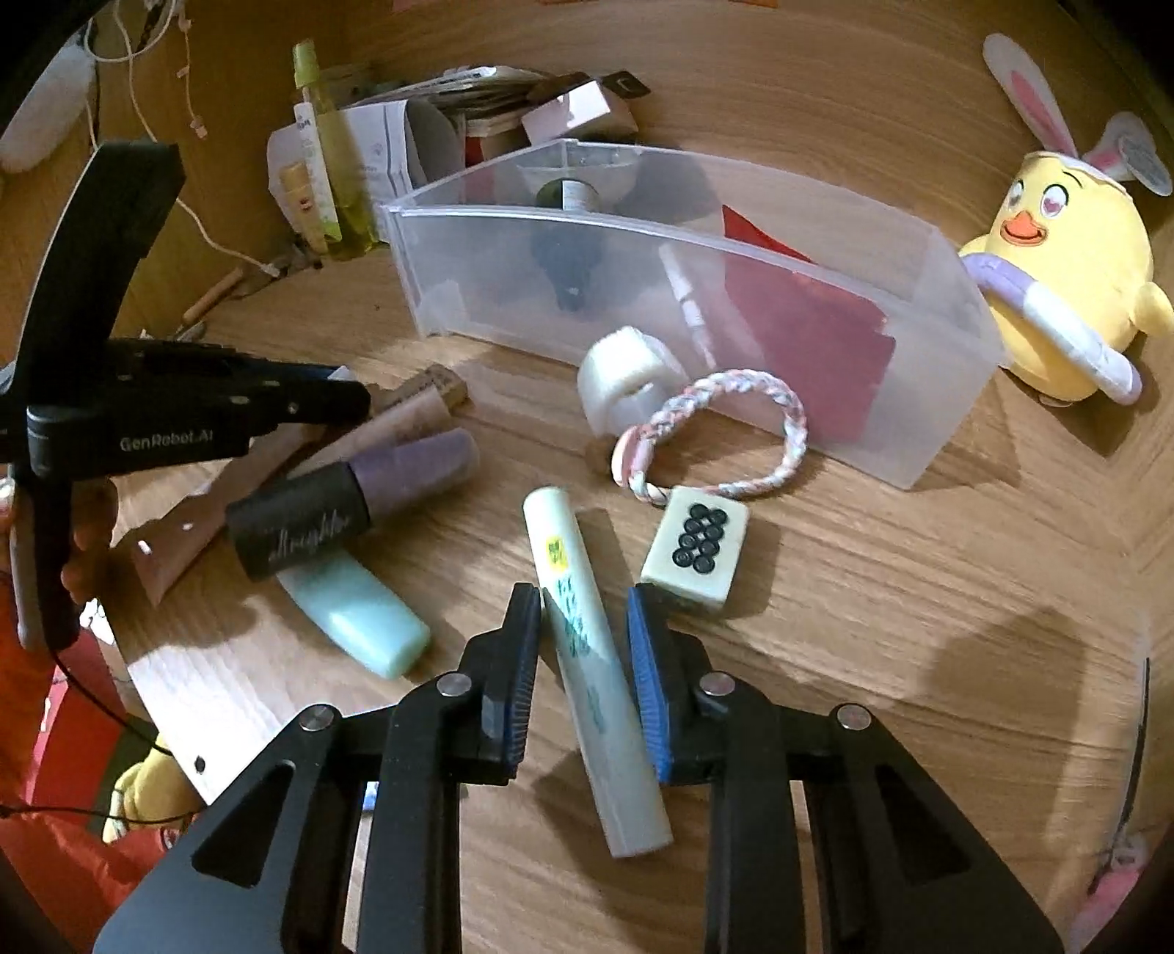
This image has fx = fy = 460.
Q: Horizontal direction for moving the red packet to the green bottle? (left/right)
Answer in JSON.
A: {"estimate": "left"}
Q: What displacement of the pale tube at (625,789), in camera-frame left/right, up/down and forward/back, would make it coincide with the tape roll at (629,372)? I need it in millimeters. Positive means right and up and forward. Answer in JSON.
A: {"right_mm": 6, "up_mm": 103, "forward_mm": 60}
Q: To bring the red packet over to the green bottle, does the robot need to move it down or up in the image? Answer in JSON.
A: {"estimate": "up"}
Q: Is the width of the tape roll shorter than 20mm? Answer in JSON.
A: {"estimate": false}
Q: Suppose the pale tube doesn't move. Would the red packet have to travel farther from the camera or closer to the camera to reach it? Answer in JSON.
A: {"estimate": "closer"}
Q: Judging by depth from the camera, is the pale tube farther or closer than the green bottle? Answer in JSON.
A: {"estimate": "closer"}
